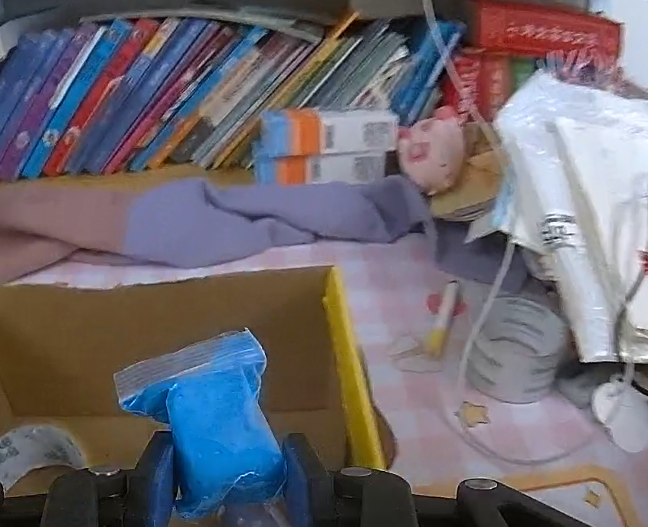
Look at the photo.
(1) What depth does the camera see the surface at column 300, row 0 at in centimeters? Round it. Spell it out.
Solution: Sixty-nine centimetres.
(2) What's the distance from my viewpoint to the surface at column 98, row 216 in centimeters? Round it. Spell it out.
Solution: Fifty-three centimetres.
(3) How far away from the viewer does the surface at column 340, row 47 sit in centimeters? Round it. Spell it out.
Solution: Sixty-one centimetres.
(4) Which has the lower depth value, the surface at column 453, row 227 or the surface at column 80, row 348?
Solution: The surface at column 80, row 348.
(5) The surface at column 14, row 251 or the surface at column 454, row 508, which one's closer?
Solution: The surface at column 454, row 508.
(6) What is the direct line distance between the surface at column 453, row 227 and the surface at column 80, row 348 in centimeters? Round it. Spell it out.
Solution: Thirty-nine centimetres.
